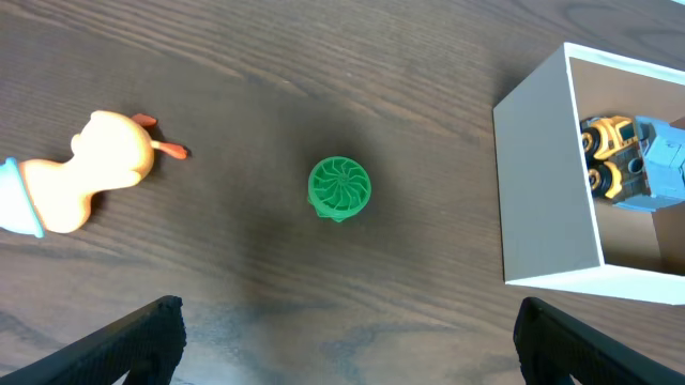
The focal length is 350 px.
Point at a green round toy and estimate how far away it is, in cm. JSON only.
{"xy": [338, 178], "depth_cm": 28.3}
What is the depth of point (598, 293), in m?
0.317
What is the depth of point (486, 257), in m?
0.317
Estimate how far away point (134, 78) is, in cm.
30.4
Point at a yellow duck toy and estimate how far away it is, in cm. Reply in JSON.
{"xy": [48, 188], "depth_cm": 22.5}
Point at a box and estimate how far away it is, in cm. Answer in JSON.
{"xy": [583, 246], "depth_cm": 23.1}
